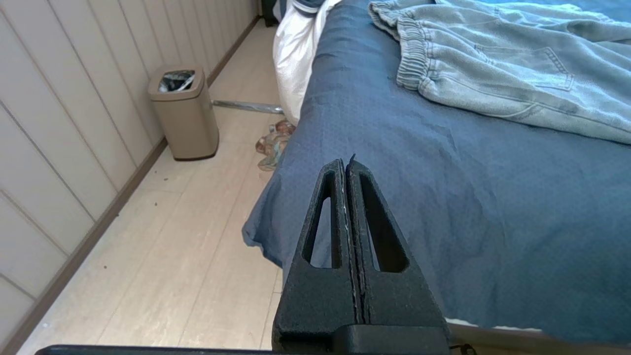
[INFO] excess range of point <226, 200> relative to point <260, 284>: 20.5 centimetres
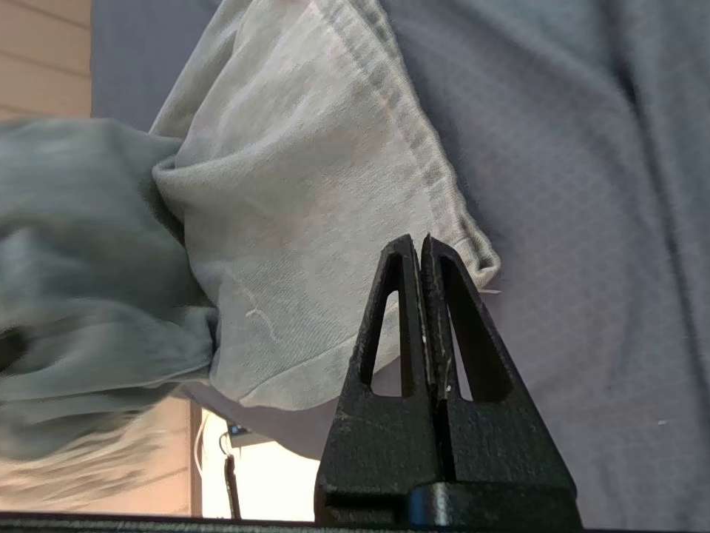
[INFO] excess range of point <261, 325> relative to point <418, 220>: 6.1 centimetres
